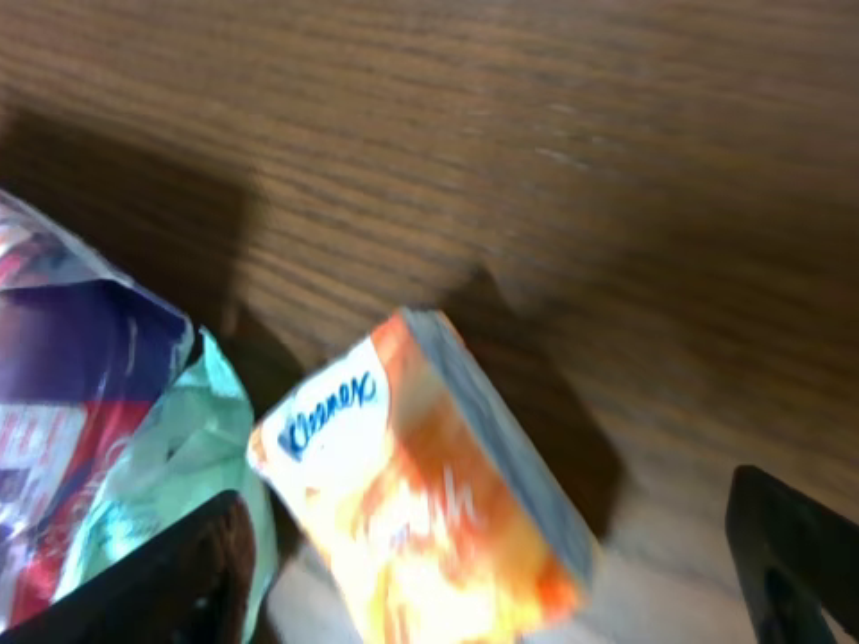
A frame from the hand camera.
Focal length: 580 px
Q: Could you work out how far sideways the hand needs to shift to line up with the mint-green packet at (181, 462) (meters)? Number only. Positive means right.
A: -0.068
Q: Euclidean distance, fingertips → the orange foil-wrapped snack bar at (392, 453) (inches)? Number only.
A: 1.5
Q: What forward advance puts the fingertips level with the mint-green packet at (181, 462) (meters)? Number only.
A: 0.036
